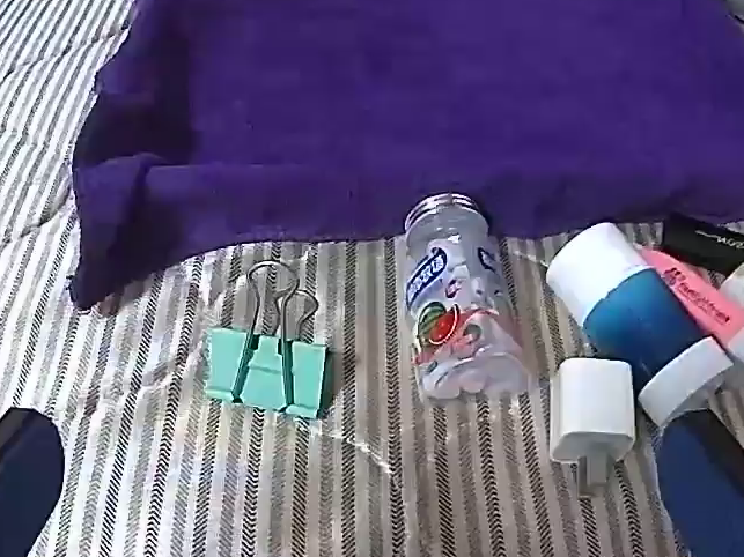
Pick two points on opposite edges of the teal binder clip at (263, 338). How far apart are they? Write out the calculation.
Actual size ≈ 3.7 cm
Edge pixels: (207, 335), (308, 341)
Size in the image = sqrt((308 - 207)^2 + (341 - 335)^2) = 101 px
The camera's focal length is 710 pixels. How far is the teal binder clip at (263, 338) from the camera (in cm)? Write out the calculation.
Distance = focal length * actual size / size in the image = 710 * 3.7 / 101 = 26.0 cm
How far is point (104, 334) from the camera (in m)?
0.264
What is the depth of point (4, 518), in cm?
8.2
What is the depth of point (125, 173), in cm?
26.2
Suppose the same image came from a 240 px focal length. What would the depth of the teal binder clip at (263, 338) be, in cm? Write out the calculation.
Distance = focal length * actual size / size in the image = 240 * 3.7 / 101 = 8.8 cm
